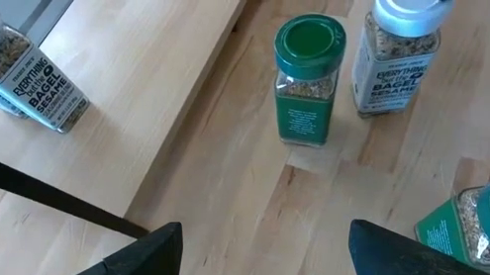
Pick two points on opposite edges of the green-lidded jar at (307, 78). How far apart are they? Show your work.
Real size ≈ 3.9 cm
Edge pixels: (277, 72), (336, 84)
Size in pixels = √((336 - 277)² + (84 - 72)²) = 60 px
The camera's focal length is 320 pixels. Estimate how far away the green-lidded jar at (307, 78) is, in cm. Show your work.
Depth = focal length · real size / size in pixels = 320 · 3.9 / 60 = 20.8 cm
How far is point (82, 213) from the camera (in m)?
0.203
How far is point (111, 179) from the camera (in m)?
0.263
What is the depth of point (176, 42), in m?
0.307
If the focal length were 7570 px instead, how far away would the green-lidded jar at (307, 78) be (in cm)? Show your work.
Depth = focal length · real size / size in pixels = 7570 · 3.9 / 60 = 492.1 cm
